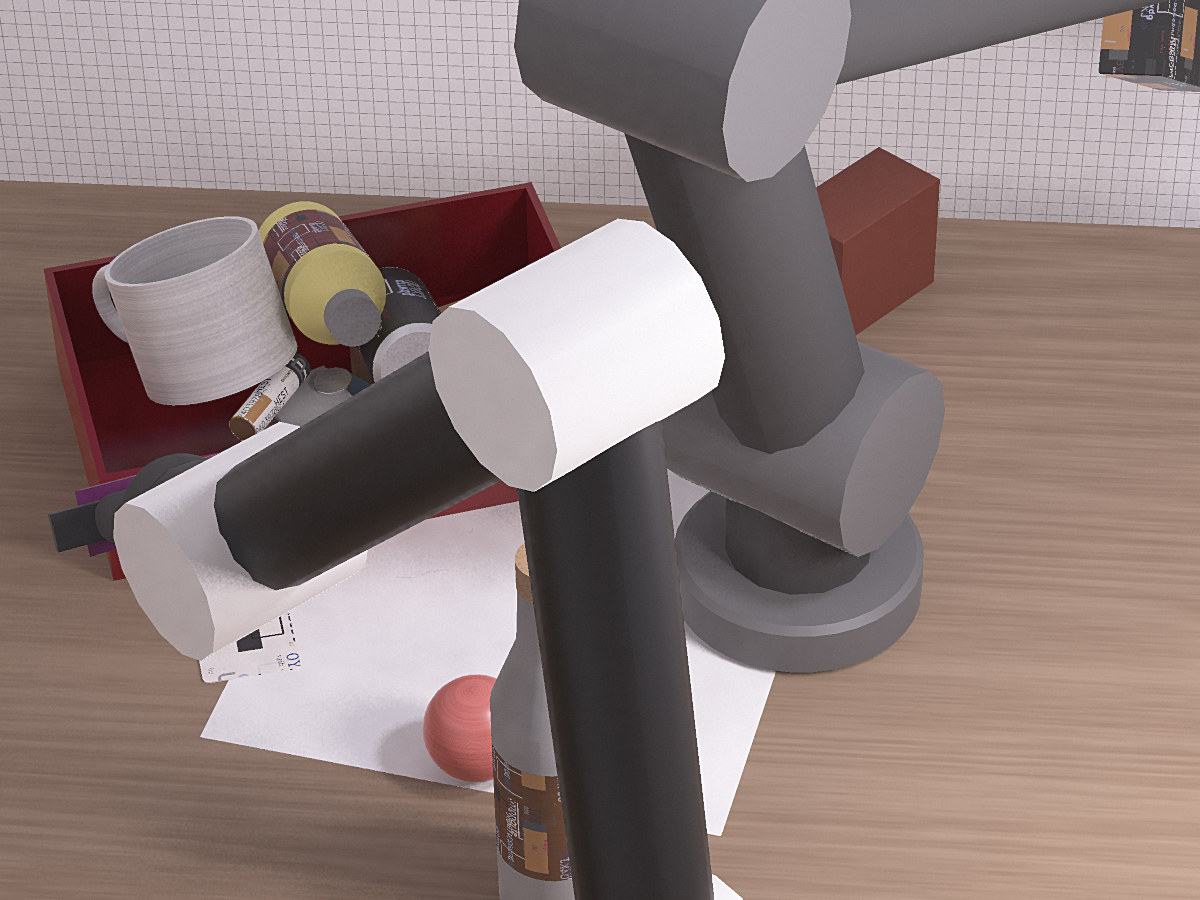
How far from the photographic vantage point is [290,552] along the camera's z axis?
4.833ft

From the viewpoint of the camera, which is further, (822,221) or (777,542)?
(777,542)

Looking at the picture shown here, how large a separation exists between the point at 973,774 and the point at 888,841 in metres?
0.07

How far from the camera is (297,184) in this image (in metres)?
2.47

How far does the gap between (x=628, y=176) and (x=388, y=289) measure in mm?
439

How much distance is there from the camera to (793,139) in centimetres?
158.7

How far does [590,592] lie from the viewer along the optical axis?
1360 millimetres

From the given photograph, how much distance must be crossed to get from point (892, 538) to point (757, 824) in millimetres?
203

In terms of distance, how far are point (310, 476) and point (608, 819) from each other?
18.9cm

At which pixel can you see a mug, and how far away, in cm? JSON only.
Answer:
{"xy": [197, 310], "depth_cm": 194.3}

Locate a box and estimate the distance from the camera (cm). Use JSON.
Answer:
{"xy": [881, 232], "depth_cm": 207.7}

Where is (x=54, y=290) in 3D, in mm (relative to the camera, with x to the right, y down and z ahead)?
(-321, -94, 2034)

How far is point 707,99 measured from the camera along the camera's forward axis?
1523mm

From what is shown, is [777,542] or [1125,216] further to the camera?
[1125,216]

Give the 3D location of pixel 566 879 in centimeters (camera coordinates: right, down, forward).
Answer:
(-1.7, 21.4, 172.2)

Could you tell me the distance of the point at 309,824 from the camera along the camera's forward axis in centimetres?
180.8

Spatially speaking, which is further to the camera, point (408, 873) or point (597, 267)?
point (408, 873)

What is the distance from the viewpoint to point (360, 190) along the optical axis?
2.47m

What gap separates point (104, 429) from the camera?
204.9 cm
